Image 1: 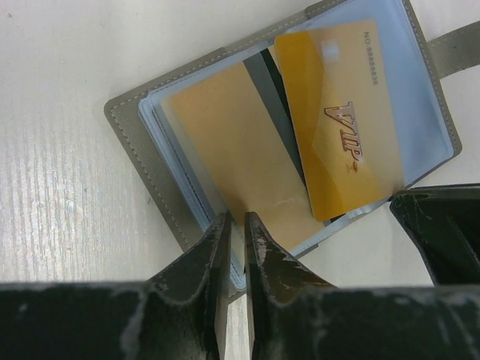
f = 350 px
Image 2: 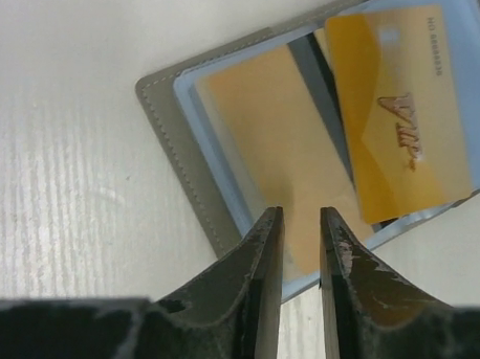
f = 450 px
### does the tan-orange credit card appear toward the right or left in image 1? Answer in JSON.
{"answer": "right"}

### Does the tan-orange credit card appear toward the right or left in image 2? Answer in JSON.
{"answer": "right"}

